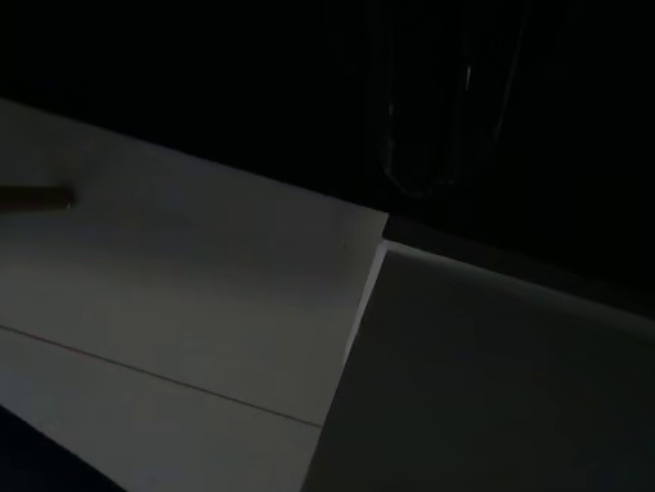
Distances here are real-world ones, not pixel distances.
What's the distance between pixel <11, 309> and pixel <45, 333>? 5.5 cm
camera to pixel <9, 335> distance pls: 85.8 cm
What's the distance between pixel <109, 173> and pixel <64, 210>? 8.2 cm
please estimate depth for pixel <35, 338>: 85.2 cm
